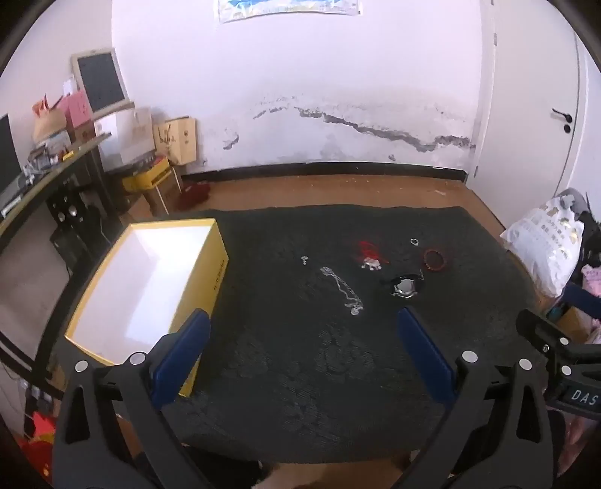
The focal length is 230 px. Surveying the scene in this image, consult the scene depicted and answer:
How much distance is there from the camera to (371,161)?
1655 mm

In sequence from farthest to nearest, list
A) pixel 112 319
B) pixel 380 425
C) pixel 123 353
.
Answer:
pixel 112 319, pixel 123 353, pixel 380 425

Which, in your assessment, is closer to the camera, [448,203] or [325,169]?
[448,203]

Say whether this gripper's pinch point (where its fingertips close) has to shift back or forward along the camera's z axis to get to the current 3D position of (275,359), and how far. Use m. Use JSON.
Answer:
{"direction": "forward", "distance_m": 0.194}

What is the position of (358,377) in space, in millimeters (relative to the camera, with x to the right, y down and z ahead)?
(86, 198, 295)

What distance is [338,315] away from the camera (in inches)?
14.91

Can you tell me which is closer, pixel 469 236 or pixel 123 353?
pixel 123 353

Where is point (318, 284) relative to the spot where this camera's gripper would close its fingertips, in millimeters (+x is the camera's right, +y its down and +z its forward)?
(32, 41, 300)

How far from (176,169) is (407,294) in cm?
163.7

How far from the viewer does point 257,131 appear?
1510 millimetres

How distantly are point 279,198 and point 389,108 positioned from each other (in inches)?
40.95

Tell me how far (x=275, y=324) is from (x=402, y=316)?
0.986ft

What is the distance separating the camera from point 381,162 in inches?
65.09

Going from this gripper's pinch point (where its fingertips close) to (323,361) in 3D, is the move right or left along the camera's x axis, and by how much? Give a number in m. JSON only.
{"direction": "right", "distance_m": 0.035}

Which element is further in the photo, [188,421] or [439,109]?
[439,109]

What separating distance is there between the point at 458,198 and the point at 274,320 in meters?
1.75

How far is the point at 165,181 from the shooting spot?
1311 millimetres

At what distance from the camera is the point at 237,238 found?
53.8 centimetres

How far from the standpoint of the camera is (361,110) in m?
1.39

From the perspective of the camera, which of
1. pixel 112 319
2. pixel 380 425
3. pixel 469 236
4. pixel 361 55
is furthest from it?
pixel 361 55

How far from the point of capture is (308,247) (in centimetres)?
50.5

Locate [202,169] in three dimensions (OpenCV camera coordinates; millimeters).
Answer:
(-811, -609, 1696)

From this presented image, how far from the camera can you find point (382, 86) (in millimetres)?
1256

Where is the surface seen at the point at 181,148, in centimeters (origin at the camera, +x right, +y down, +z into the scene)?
(-85.5, -68.1, 139.2)

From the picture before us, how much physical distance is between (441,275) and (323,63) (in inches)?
57.80

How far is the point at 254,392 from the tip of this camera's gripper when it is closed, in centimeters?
24.9

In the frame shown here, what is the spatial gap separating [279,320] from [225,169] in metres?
1.62
